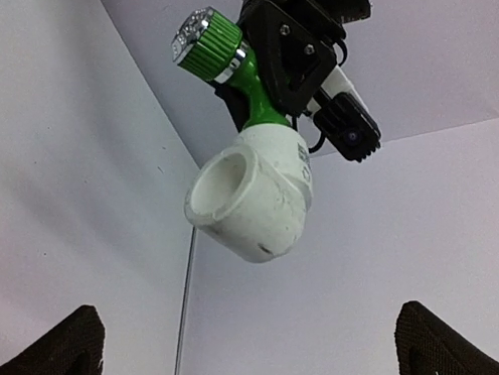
What is the remaining forward travel for the fingers to reach the white fitting at 253,196? Answer: 2.9 centimeters
How far is the round ribbed knob at 202,42 displaced sideways from the gripper fingers? Answer: Left by 2.7 centimeters
Along the line the hand is pointing, how far ahead of the fingertips does the green tap at 256,105 lie? Answer: 11.0 centimeters
Please state the horizontal and vertical adjustment that aligns the gripper's axis with the white fitting at 253,196. Answer: Left by 0.1 centimeters / up by 2.7 centimeters
Camera frame question: should the TCP go up or down to point at the green tap at 256,105? Answer: Up
